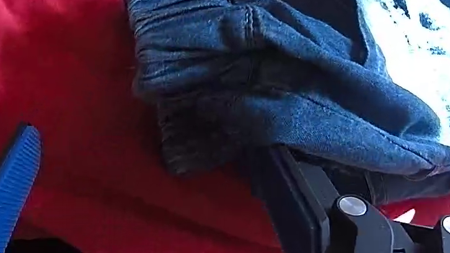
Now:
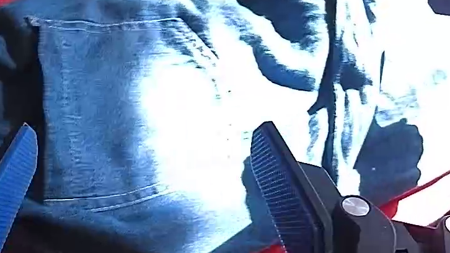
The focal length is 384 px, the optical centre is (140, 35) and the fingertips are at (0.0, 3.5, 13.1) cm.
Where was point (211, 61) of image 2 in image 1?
[403, 19]
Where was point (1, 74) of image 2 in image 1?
out of view
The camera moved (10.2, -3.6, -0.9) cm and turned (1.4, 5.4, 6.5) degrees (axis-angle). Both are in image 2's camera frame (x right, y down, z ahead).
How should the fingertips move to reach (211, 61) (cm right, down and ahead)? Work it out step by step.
Match in image 1: (403, 19)
Lens distortion: too large to triangulate
Estimated depth ≈ 21.8 cm
Right of the camera = (x - centre x) · depth / focal length = (211 - 140) · 21.8 / 384 = 4.0 cm
Down from the camera = (y - centre y) · depth / focal length = (61 - 35) · 21.8 / 384 = 1.5 cm
Offset = (right, down, depth) - fingertips = (4.0, 1.5, 21.8) - (0.0, 3.5, 13.1) = (4.0, -2.0, 8.7) cm
Would closing now pinch that exact spot? no
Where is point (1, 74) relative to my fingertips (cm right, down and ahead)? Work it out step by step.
Match in image 1: out of view, so can't triangulate
Estimated depth ≈ 17.4 cm
Right of the camera ≈ -6.6 cm
Down from the camera ≈ 1.8 cm
Offset = (right, down, depth) - fingertips = (-6.6, 1.8, 17.4) - (0.0, 3.5, 13.1) = (-6.6, -1.7, 4.3) cm
Would closing now pinch that exact spot? no
